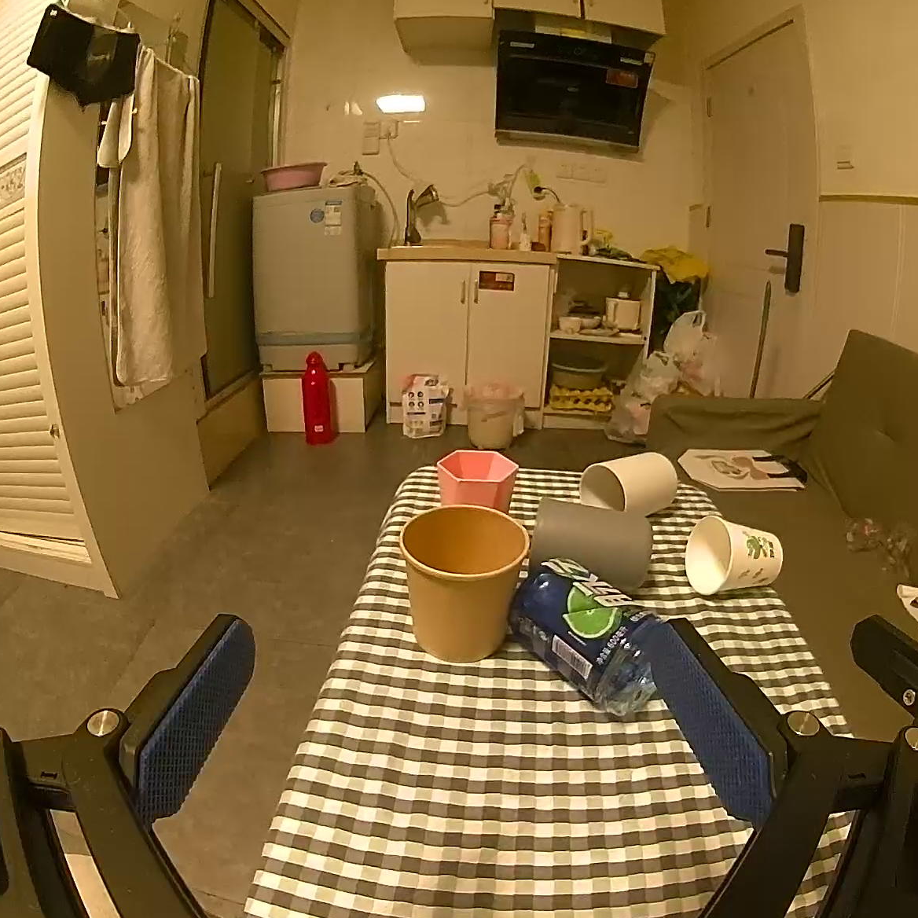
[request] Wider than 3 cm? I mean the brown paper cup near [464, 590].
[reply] yep
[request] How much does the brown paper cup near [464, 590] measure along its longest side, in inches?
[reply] 4.6 in
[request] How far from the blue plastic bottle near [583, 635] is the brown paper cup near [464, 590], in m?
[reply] 0.081 m
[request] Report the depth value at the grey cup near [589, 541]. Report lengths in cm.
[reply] 38.5 cm
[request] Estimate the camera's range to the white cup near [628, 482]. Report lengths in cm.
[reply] 47.3 cm
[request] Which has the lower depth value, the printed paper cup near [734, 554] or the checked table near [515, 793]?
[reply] the checked table
